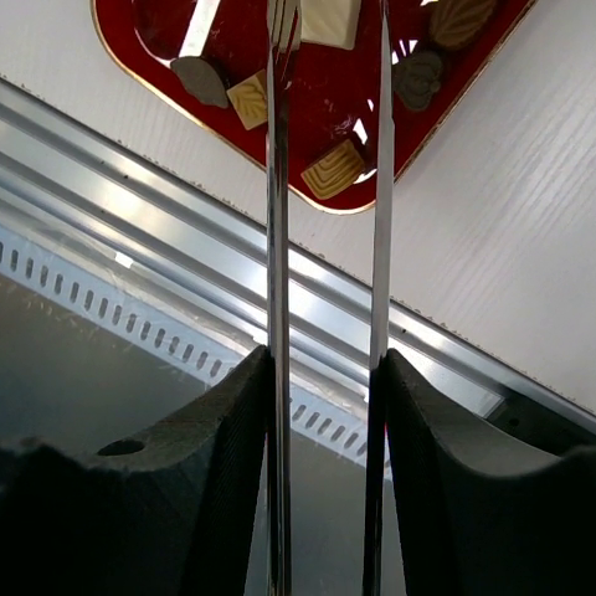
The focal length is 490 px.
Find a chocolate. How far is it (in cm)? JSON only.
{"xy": [460, 19], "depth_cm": 20.4}
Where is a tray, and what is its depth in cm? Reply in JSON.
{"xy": [144, 34], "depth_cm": 24.0}
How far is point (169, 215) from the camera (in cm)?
29.2
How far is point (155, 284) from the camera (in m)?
0.318
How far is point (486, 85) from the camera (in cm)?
22.9
